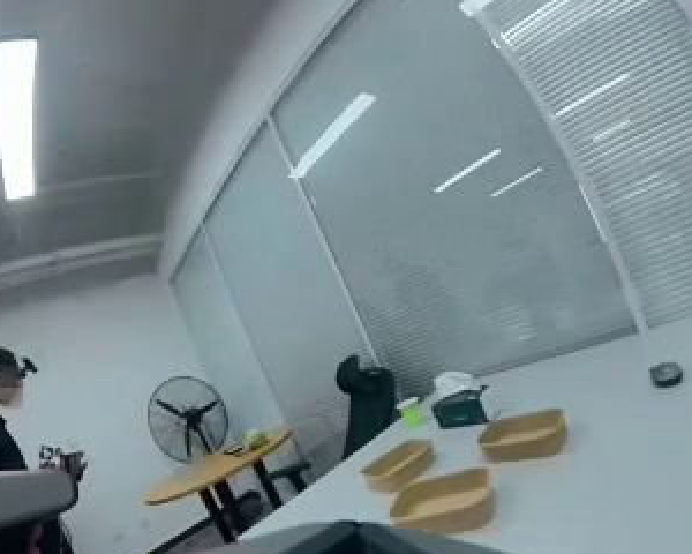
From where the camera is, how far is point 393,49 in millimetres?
1314

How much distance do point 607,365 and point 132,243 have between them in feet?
11.21

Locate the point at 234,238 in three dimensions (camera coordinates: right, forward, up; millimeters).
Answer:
(-740, 2310, 267)

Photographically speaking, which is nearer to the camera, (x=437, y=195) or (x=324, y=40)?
(x=437, y=195)

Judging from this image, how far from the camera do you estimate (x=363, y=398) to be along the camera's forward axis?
148.9 cm

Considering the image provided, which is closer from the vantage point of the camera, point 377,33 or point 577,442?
point 577,442

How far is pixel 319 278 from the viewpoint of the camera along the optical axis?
180.0cm

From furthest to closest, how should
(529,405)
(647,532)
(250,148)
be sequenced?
(250,148)
(529,405)
(647,532)

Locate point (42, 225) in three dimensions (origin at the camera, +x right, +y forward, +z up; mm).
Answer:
(-2665, 2604, 587)

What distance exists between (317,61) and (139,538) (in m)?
3.67

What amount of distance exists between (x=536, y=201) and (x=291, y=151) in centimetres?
121.4

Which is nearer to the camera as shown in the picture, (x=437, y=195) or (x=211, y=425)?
(x=437, y=195)

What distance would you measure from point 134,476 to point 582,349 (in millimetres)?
3357

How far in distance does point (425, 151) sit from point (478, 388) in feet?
2.95

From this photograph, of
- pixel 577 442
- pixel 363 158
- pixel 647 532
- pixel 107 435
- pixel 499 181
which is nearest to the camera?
pixel 647 532

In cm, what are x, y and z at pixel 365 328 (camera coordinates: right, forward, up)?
(9.3, 163.3, -24.2)

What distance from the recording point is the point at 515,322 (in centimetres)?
113.6

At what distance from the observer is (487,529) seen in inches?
14.65

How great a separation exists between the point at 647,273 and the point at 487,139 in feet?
2.14

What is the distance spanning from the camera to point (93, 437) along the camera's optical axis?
2.42m

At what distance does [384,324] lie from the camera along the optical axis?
1.55 m

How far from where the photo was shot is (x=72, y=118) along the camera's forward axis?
82.94 inches

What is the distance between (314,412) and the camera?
2.03 meters
